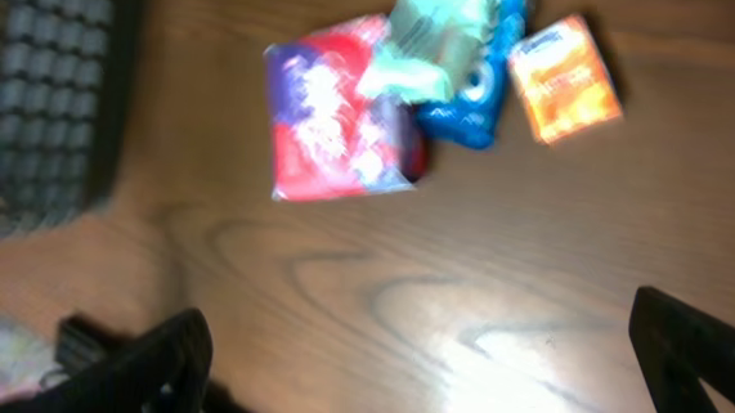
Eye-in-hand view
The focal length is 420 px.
> Want the packet at (559, 72) farther from the image centre? Push it from which side, right or left?
A. left
B. right
A
> If the gripper were lined up over the mint-green sachet at (442, 18) but meant to reach the packet at (559, 72), which way should it shift in the image, left or right?
A. left
B. right
B
